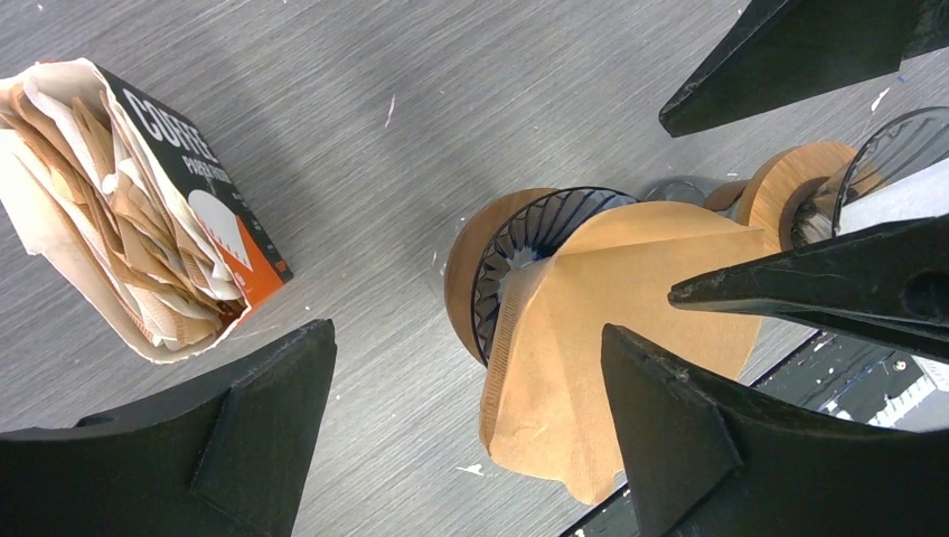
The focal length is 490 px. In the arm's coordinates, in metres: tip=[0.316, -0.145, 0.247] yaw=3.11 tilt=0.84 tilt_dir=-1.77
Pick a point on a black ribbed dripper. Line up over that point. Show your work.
Black ribbed dripper: pixel (535, 237)
Spot straight below the gripper: (416, 280)
Gap right in the image ≈ 0.037 m
Gap up in the image ≈ 0.029 m
Image right, in the arm's axes = (cos(yaw), sin(yaw)) = (cos(3.11), sin(3.11)) = (-1.000, 0.032)
Image up, in the arm's axes = (-sin(yaw), cos(yaw)) = (-0.032, -1.000)
Move = gap right * image right + gap up * image up = 0.037 * (-1.000, 0.032) + 0.029 * (-0.032, -1.000) = (-0.038, -0.028) m
Goal = tip + move = (0.316, -0.145) + (-0.038, -0.028) = (0.278, -0.173) m
Distance to move = sqrt((-0.038)^2 + (-0.028)^2) = 0.047 m
Already lined up (within 0.02 m)? 0.047 >= 0.02, so no
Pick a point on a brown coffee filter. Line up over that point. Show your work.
Brown coffee filter: pixel (627, 302)
Spot straight below the gripper: (416, 280)
Gap right in the image ≈ 0.070 m
Gap up in the image ≈ 0.003 m
Image right, in the arm's axes = (cos(yaw), sin(yaw)) = (cos(3.11), sin(3.11)) = (-1.000, 0.032)
Image up, in the arm's axes = (-sin(yaw), cos(yaw)) = (-0.032, -1.000)
Move = gap right * image right + gap up * image up = 0.070 * (-1.000, 0.032) + 0.003 * (-0.032, -1.000) = (-0.070, -0.001) m
Goal = tip + move = (0.316, -0.145) + (-0.070, -0.001) = (0.246, -0.146) m
Distance to move = sqrt((-0.070)^2 + (-0.001)^2) = 0.070 m
Already lined up (within 0.02 m)? 0.070 >= 0.02, so no
